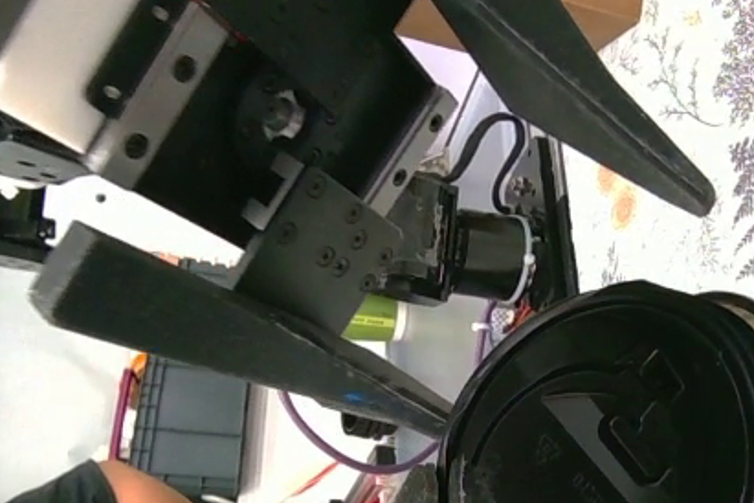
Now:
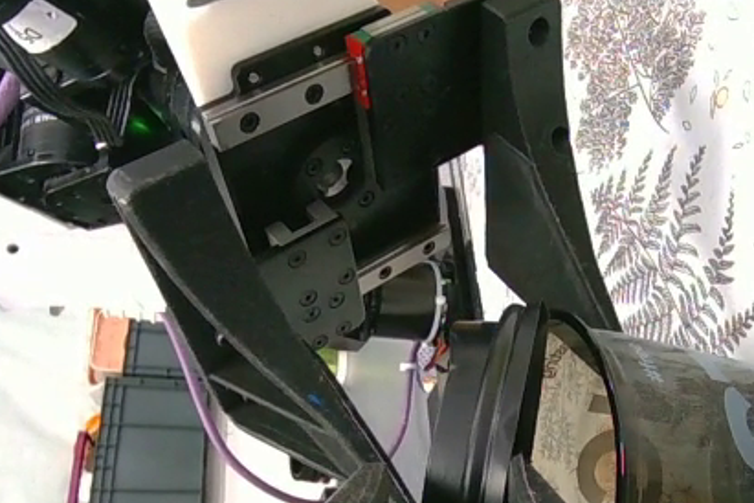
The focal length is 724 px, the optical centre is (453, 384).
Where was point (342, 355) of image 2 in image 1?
[401, 307]
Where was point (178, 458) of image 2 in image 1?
[221, 401]
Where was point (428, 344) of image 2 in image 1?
[506, 305]
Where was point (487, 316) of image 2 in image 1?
[583, 282]
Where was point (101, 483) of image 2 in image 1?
[145, 421]
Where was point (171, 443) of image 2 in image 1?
[214, 386]
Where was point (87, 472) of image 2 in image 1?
[131, 409]
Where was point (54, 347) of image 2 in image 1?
hidden
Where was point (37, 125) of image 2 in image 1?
hidden
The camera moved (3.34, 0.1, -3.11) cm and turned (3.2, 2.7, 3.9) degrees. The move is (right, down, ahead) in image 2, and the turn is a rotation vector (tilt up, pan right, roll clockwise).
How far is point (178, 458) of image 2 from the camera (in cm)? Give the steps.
In image 1: (221, 401)
Lens distortion: small
Without the rotation = (221, 401) rotated by (-3.2, -2.7, -3.9) degrees = (185, 459)
Parallax in x = 185 - 178 = 7 px, too small to triangulate
Estimated depth ≈ 240.1 cm
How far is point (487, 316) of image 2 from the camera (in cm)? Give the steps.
In image 1: (583, 282)
Lens distortion: small
Without the rotation = (583, 282) rotated by (-3.2, -2.7, -3.9) degrees = (542, 316)
Parallax in x = 542 - 487 = 55 px
Pixels from centre = 542 - 453 = 89 px
Depth = (focal length * move right - pixels from centre * move ahead) / parallax = (724 * 3.34 - 89 * (-3.11)) / 55 = (2418.16 - (-276.79)) / 55 = 2694.95 / 55 = 49.0 cm
